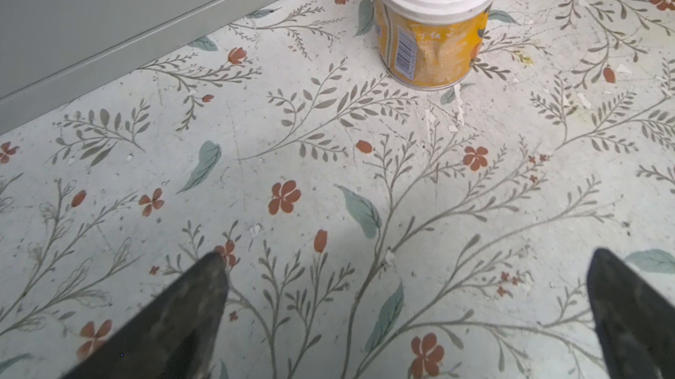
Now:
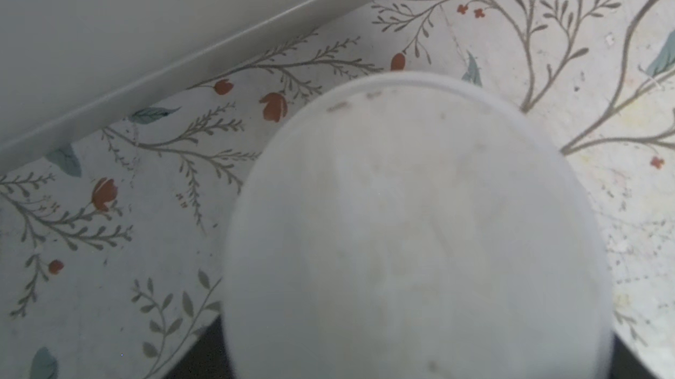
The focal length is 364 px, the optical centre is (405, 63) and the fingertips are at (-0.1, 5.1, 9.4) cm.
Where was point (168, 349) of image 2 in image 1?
[299, 119]
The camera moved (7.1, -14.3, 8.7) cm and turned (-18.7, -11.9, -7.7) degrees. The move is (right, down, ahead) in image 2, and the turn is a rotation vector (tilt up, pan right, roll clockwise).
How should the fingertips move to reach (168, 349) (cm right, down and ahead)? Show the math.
In image 1: (299, 119)
Lens distortion: small
Without the rotation = (299, 119) rotated by (18.7, 11.9, 7.7) degrees = (379, -10)
Disparity in y = -10 - 349 = -359 px
Pixels from centre = -10 - 63 = -73 px
Depth = (focal length · move down - pixels from centre · move ahead) / disparity = (364 · (-14.3) - (-73) · 8.7) / (-359) = (-5205.2 - (-635.1)) / (-359) = -4570.1 / (-359) = 12.7 cm
Right of the camera ≈ -8.3 cm
Down from the camera ≈ 9.3 cm
From the fingertips = (right, down, depth) - fingertips = (-8.3, 9.3, 12.7) - (-0.1, 5.1, 9.4) = (-8.2, 4.2, 3.3) cm
Between the fingers? no
